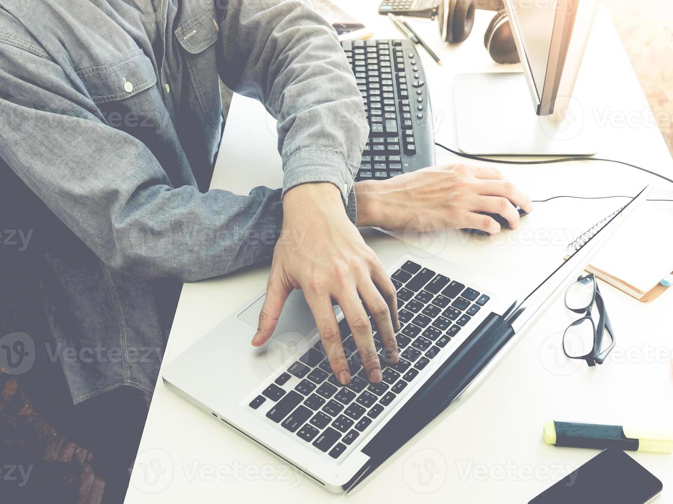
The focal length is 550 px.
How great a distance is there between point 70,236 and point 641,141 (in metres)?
0.89

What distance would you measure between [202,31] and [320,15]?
0.20 m

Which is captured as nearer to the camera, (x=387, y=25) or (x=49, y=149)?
(x=49, y=149)

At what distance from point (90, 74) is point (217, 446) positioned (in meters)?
0.50

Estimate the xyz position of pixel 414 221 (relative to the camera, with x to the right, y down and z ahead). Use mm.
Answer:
(104, -40, 746)

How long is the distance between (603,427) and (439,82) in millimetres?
695

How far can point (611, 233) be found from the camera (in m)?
0.58

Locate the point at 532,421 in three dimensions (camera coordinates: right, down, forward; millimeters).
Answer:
(200, 174, 572)

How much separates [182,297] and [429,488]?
0.36 meters

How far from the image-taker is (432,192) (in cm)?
76

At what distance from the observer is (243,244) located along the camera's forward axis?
0.69 meters

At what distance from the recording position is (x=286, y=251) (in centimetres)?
65

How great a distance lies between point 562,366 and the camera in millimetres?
621

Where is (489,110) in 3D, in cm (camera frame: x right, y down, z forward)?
(26, -24, 95)

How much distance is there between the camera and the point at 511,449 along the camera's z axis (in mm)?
550

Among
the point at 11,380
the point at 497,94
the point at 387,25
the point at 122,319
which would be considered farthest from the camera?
the point at 11,380

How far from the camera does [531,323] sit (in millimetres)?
548

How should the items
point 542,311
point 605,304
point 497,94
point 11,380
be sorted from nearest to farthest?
point 542,311, point 605,304, point 497,94, point 11,380

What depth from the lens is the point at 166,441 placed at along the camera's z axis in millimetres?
553

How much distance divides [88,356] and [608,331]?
707mm

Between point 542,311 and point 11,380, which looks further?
point 11,380

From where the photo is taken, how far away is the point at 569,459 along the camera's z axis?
547 millimetres

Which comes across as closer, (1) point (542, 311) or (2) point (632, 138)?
(1) point (542, 311)
